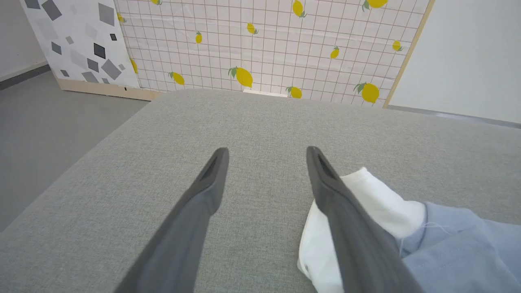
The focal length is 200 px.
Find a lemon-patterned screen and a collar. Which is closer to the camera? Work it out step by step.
Lemon-patterned screen: pixel (264, 44), depth ≈ 84.4 cm
Collar: pixel (379, 199), depth ≈ 17.4 cm
Depths: 17.4 < 84.4
Closer to the camera: collar
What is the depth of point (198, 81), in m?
0.998
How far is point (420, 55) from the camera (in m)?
0.926
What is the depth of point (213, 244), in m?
0.188
